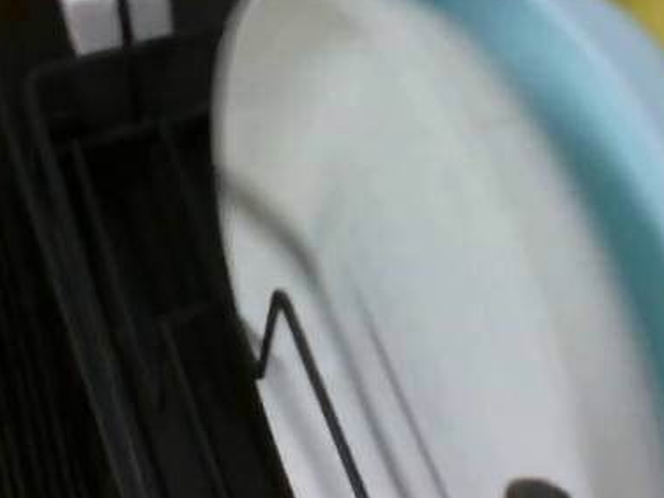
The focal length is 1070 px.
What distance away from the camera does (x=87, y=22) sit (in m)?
0.384

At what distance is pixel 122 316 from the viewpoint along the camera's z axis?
1.132ft

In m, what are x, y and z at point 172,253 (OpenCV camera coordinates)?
(-0.054, 0.002, 0.359)

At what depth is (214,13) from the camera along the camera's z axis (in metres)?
0.405

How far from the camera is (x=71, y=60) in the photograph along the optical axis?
389 mm

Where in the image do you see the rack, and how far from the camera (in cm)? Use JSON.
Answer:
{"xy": [138, 407], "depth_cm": 33.2}

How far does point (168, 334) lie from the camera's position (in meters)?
0.343

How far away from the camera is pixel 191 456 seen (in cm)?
33.0

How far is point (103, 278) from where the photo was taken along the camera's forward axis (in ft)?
1.150

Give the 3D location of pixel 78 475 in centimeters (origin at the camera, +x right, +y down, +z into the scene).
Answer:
(-7.8, 7.0, 33.2)

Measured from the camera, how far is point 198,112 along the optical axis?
376mm

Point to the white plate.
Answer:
[387, 285]
